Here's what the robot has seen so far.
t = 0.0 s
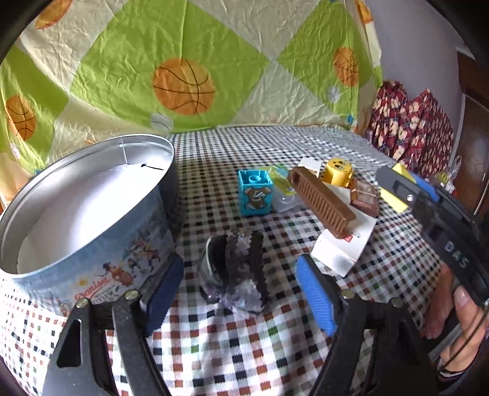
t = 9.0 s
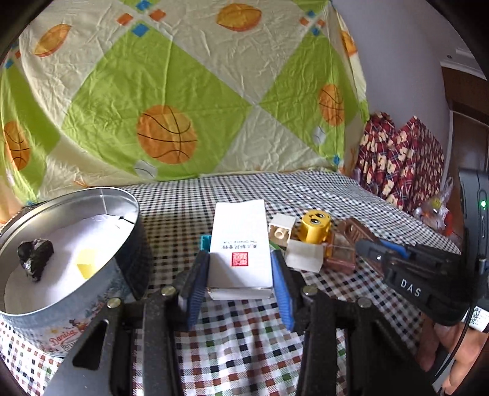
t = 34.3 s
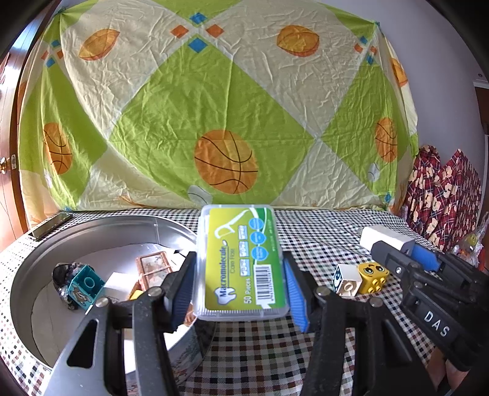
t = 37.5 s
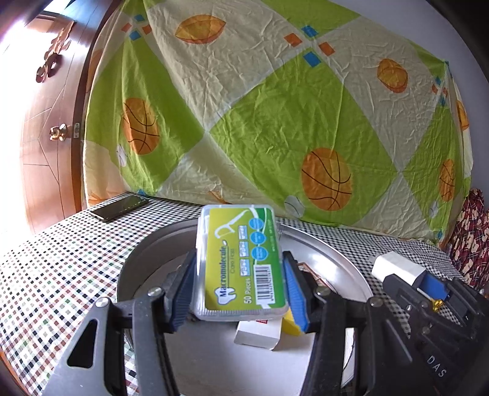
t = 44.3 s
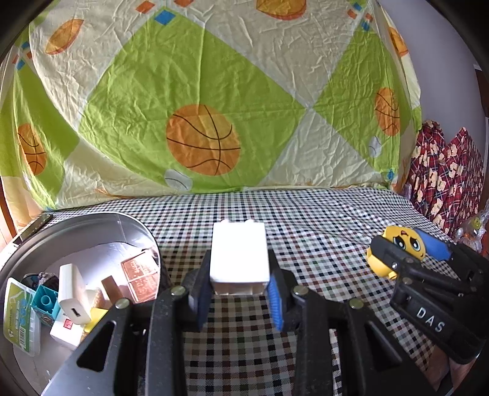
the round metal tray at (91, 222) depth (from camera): 21.9 cm
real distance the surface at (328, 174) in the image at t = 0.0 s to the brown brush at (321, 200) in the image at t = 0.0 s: 12.5 cm
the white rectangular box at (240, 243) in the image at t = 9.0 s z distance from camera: 12.6 cm
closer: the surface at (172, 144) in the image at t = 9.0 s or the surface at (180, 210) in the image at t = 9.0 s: The surface at (180, 210) in the image at t = 9.0 s
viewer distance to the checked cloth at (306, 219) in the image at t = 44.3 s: 33.9 cm
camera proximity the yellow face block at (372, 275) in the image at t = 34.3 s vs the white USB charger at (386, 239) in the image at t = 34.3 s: The white USB charger
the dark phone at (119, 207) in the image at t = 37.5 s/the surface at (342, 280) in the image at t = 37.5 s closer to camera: The surface at (342, 280) in the image at t = 37.5 s
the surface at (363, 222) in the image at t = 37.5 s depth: 46.3 cm
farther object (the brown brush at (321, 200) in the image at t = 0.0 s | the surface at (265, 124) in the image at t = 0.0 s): The surface at (265, 124) in the image at t = 0.0 s
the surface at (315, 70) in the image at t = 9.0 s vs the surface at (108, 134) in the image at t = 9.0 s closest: The surface at (108, 134) in the image at t = 9.0 s
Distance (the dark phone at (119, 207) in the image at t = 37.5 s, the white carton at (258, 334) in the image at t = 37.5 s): 42.0 cm
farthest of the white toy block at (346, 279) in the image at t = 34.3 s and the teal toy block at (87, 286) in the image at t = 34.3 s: The white toy block
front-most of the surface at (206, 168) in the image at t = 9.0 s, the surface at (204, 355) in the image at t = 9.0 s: The surface at (204, 355) in the image at t = 9.0 s
